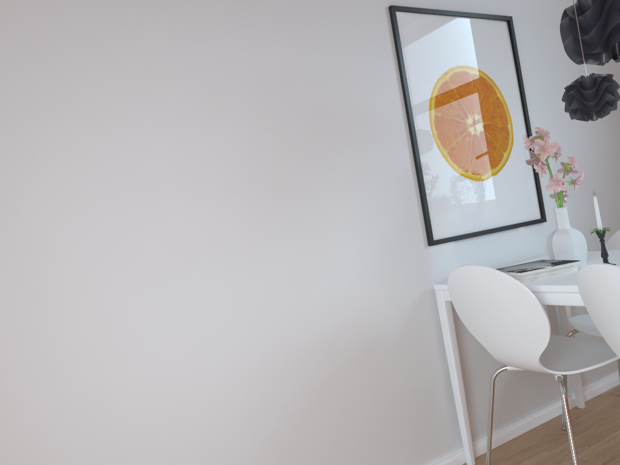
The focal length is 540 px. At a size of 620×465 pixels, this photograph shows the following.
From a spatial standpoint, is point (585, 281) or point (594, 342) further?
point (594, 342)

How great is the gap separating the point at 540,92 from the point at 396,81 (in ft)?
3.21

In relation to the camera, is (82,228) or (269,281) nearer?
(82,228)

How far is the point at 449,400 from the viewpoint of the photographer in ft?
7.54

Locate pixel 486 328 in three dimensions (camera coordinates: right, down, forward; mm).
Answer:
(718, 380, 2001)

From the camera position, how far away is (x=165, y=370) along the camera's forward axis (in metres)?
1.72

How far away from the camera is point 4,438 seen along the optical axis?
1.48 meters

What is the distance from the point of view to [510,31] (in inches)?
107

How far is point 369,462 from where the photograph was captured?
2065 mm

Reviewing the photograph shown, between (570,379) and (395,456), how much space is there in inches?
45.4

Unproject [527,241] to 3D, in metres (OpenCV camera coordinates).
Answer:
(1.15, 0.08, 2.64)

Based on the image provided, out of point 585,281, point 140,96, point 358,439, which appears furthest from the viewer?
point 358,439

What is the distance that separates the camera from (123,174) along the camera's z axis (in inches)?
67.2

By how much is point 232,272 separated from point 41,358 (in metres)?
0.64

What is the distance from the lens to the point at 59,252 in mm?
1594

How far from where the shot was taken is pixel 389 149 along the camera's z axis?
226cm

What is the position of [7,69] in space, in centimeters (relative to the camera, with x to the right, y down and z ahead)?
(-84, -46, 157)

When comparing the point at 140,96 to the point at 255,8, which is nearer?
the point at 140,96

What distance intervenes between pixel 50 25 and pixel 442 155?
5.32 ft

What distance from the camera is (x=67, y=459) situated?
1.55 meters

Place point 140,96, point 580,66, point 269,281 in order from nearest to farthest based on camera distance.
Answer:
point 140,96 < point 269,281 < point 580,66

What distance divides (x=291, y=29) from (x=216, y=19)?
0.31 metres

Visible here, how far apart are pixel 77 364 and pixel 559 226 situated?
184 cm
